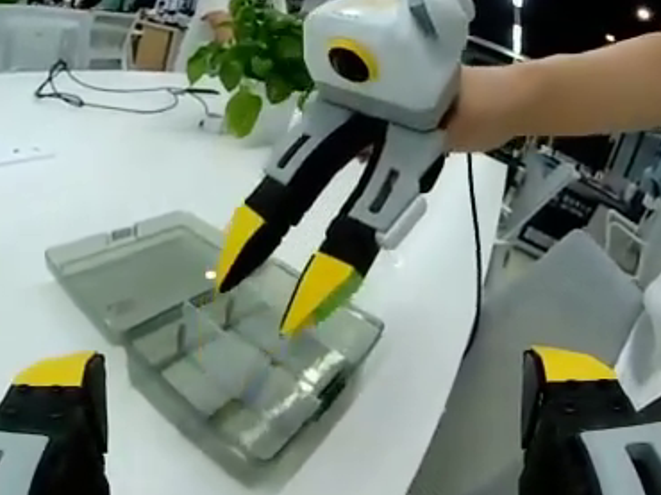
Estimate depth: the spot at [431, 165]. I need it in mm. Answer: Looks like 189 mm.
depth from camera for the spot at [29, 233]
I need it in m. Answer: 0.284 m from the camera.
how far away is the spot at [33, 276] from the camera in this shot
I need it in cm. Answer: About 24.7 cm from the camera.
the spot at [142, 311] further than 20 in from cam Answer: No
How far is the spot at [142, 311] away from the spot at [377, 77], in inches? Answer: I get 8.4 in.
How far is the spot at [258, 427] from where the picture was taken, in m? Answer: Maybe 0.227 m.
